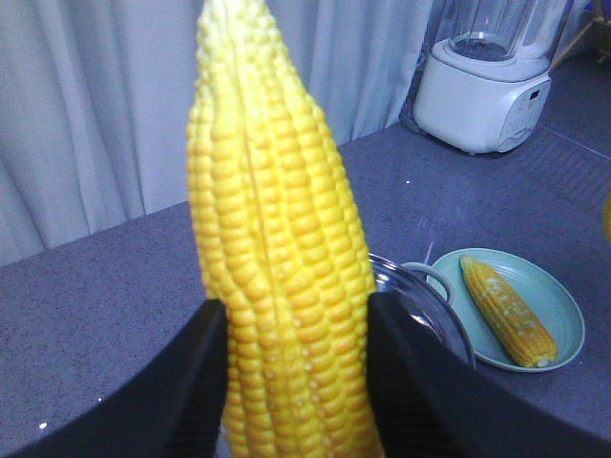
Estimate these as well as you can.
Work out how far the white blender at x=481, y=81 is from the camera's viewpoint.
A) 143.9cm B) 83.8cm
B

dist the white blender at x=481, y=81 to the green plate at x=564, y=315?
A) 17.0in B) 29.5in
A

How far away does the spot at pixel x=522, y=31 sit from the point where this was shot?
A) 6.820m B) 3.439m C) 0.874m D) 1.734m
C

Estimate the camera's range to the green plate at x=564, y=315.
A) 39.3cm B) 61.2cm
B

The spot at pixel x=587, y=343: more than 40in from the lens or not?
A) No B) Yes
A

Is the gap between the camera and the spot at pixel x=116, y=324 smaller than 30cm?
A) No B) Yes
A

